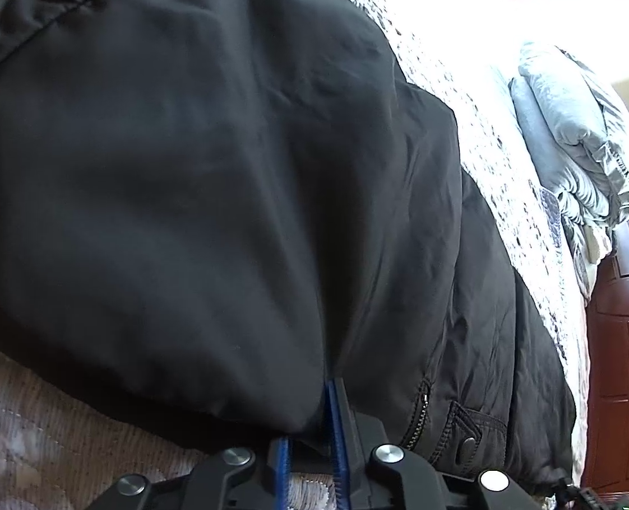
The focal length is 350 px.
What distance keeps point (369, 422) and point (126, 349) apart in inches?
2.75

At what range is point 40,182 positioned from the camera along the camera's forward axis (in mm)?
63

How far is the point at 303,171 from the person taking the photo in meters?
0.13

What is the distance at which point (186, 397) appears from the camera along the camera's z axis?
87 millimetres

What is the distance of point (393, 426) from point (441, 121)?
0.650 feet

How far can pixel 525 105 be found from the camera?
1039 millimetres

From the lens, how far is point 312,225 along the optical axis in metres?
0.13

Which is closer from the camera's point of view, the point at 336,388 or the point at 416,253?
the point at 336,388

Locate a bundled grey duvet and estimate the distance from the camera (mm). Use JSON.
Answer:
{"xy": [577, 133], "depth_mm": 827}

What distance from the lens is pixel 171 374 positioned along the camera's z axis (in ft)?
0.28

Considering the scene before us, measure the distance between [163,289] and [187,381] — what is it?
0.03m

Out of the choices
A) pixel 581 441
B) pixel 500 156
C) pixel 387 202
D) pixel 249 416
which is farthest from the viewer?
pixel 581 441

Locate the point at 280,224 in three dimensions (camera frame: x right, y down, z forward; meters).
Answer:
(-0.012, -0.011, 0.118)

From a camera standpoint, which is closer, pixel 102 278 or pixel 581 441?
pixel 102 278

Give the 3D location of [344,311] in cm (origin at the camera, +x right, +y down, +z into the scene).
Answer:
(1.1, 2.1, 12.7)

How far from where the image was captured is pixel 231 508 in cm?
5.7

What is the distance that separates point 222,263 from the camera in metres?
0.10

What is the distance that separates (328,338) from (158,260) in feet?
0.23
